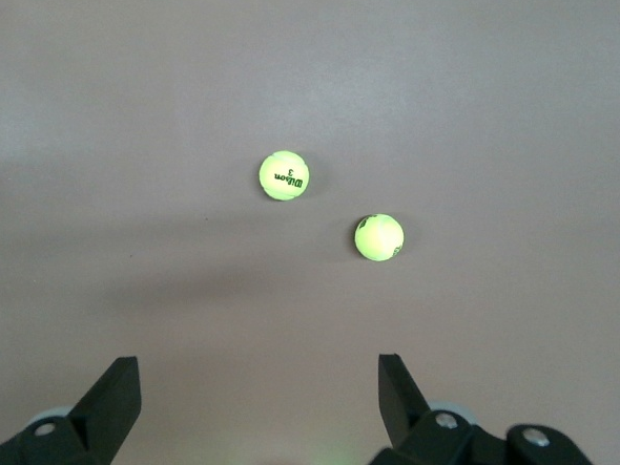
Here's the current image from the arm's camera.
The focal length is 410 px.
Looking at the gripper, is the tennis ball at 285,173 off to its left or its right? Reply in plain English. To line up with the tennis ball at 285,173, the gripper must shift right.
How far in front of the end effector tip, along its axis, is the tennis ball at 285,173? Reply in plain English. Moving straight along its axis, the tool tip reaches the level of the tennis ball at 285,173 after 15.4 inches.
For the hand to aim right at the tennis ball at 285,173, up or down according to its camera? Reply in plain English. To be aimed dead at the tennis ball at 285,173, I should move in my camera view up.
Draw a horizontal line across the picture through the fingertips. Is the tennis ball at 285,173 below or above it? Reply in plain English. The tennis ball at 285,173 appears above the fingertips in the picture.
